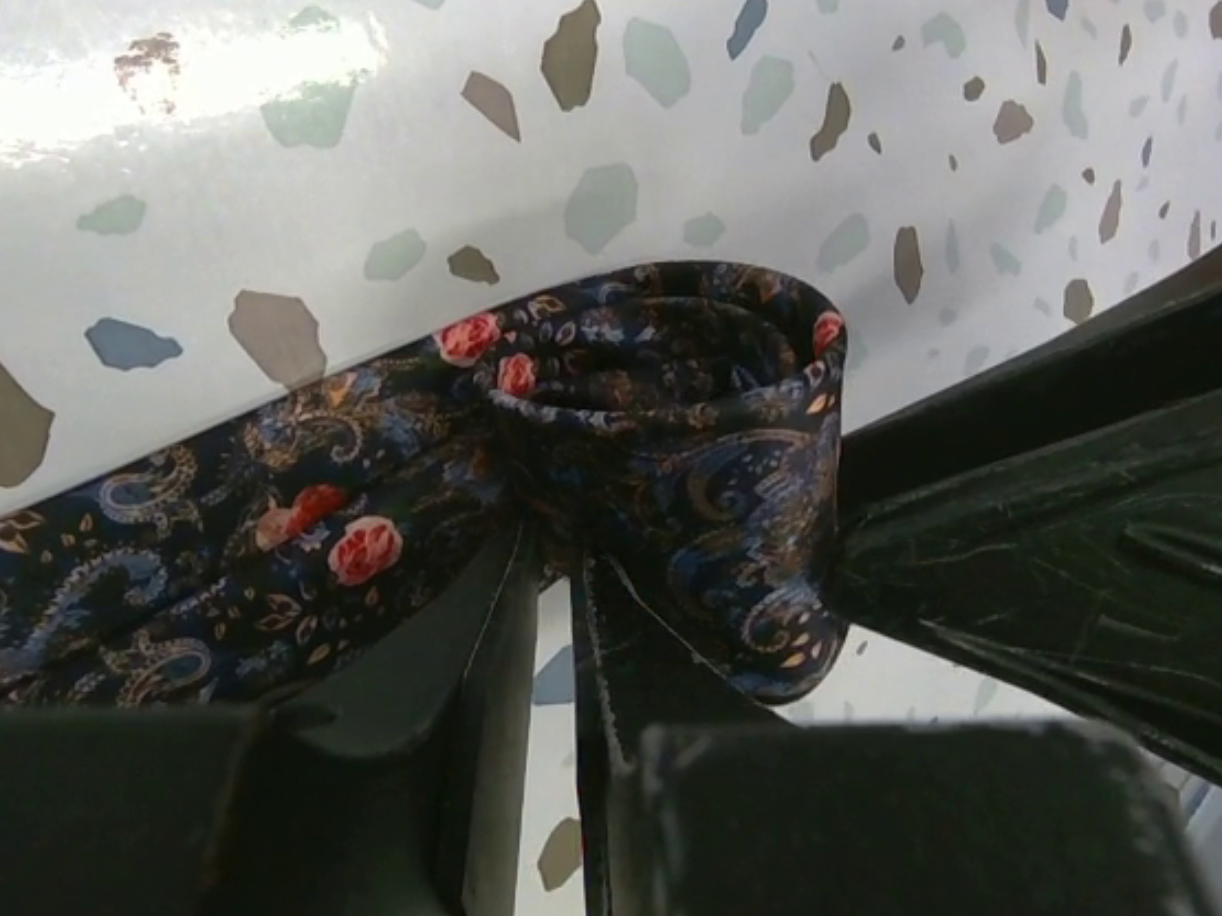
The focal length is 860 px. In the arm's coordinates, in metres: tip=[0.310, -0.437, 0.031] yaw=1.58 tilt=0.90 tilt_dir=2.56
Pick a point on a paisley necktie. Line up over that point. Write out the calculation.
Paisley necktie: at (705, 476)
Going straight down, the gripper lands at: (552, 543)
Offset right in the picture ≈ -0.002 m
Offset up in the picture ≈ 0.019 m
Picture right, in the arm's axes = (cos(yaw), sin(yaw)) = (cos(1.58), sin(1.58)) = (-0.009, 1.000)
Picture up, in the arm's axes = (-sin(yaw), cos(yaw)) = (-1.000, -0.009)
Move = offset right × picture right + offset up × picture up = -0.002 × (-0.009, 1.000) + 0.019 × (-1.000, -0.009) = (-0.019, -0.002) m
Goal = tip + move = (0.310, -0.437) + (-0.019, -0.002) = (0.291, -0.439) m
Distance to move = √((-0.019)² + (-0.002)²) = 0.019 m
Lined up before the move (within 0.02 m)? 0.019 < 0.02, so yes
